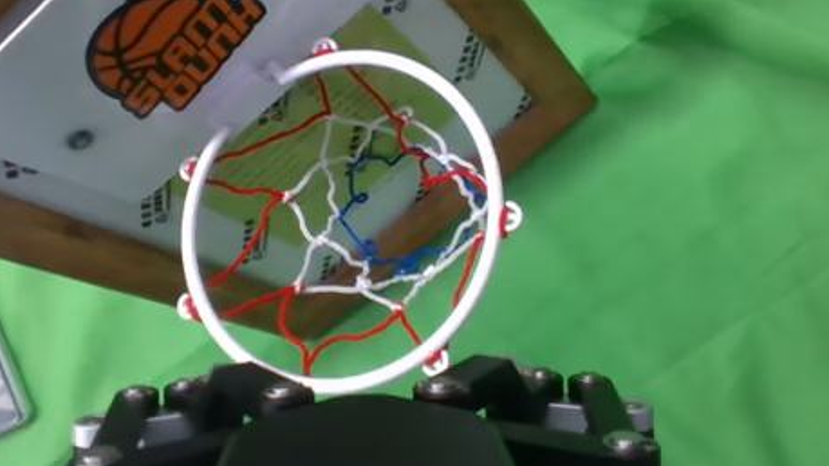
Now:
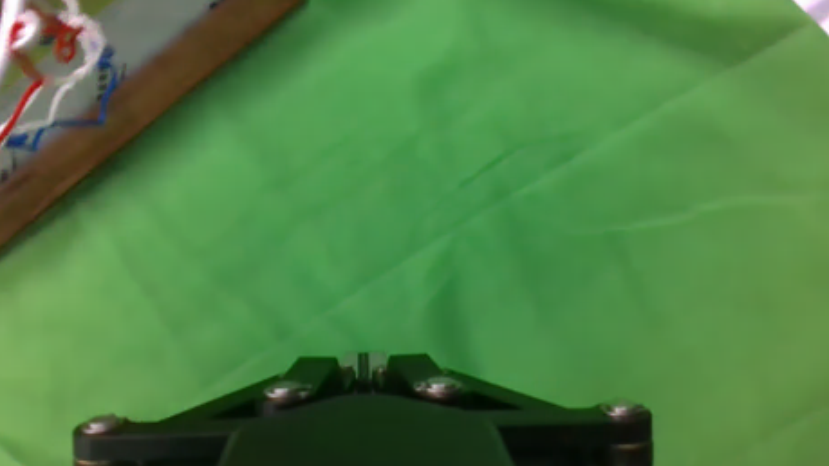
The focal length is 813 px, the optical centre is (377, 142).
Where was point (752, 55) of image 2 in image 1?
out of view
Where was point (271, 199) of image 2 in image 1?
[572, 286]
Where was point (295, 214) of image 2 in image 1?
[596, 299]
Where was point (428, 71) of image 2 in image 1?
[722, 165]
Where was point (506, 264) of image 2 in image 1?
[809, 343]
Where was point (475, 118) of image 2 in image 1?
[772, 208]
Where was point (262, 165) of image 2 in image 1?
[561, 254]
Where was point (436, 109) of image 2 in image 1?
[731, 200]
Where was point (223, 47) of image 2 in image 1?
[523, 151]
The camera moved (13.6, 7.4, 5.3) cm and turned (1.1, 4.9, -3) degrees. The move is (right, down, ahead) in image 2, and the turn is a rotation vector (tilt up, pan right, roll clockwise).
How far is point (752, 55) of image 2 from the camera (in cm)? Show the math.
In image 1: out of view, so can't triangulate
Estimated depth ≈ 42.5 cm
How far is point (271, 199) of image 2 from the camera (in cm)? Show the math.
In image 1: (572, 286)
Lens distortion: small
Without the rotation = (572, 286) rotated by (-1.1, -4.9, 3) degrees = (492, 308)
Disparity in x = 492 - 271 = 221 px
Pixels from centre = 492 - 377 = 115 px
Depth = (focal length * move right - pixels from centre * move ahead) / disparity = (813 * 13.6 - 115 * 5.3) / 221 = (11056.8 - 609.5) / 221 = 10447.3 / 221 = 47.3 cm
